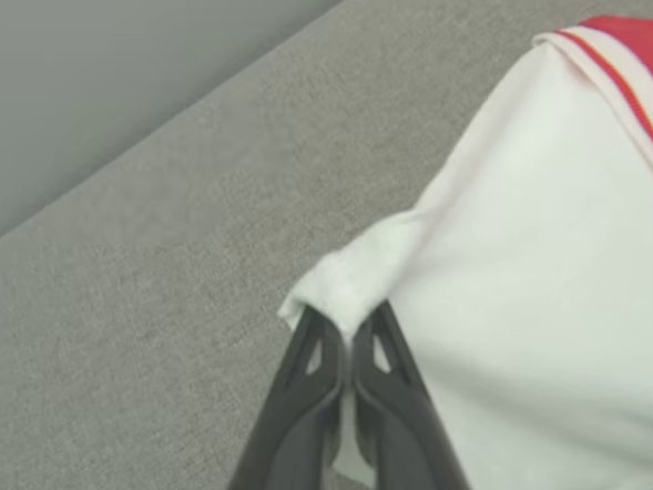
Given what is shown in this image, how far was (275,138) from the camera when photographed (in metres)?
0.27

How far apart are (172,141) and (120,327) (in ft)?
0.35

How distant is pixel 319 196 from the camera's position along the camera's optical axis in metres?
0.25

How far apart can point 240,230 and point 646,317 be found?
0.580ft

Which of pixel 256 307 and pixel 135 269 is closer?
pixel 256 307

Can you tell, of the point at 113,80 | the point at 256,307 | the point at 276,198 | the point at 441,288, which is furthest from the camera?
the point at 113,80

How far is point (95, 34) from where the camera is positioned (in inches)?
17.89

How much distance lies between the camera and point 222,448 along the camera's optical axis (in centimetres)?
21.6

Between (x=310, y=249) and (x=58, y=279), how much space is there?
0.14 m

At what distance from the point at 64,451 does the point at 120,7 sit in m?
0.36

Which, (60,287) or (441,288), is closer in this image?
(441,288)

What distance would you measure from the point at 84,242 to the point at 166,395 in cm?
10.2

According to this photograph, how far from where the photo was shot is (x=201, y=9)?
479 mm

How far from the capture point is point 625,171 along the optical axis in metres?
0.14

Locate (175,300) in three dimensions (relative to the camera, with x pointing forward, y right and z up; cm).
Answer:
(24.9, -7.0, -2.6)

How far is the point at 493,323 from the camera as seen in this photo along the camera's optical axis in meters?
0.12

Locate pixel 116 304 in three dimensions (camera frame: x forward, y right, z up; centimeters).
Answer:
(25.8, -10.1, -2.9)

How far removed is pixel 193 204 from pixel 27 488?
151mm

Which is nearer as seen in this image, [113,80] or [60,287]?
[60,287]

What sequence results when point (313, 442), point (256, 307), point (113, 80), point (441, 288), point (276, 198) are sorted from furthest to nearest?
point (113, 80) → point (276, 198) → point (256, 307) → point (441, 288) → point (313, 442)

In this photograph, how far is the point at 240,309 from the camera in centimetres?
23.8

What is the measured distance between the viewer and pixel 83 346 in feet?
0.83

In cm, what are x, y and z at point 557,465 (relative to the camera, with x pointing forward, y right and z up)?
(13.1, 5.7, -5.5)
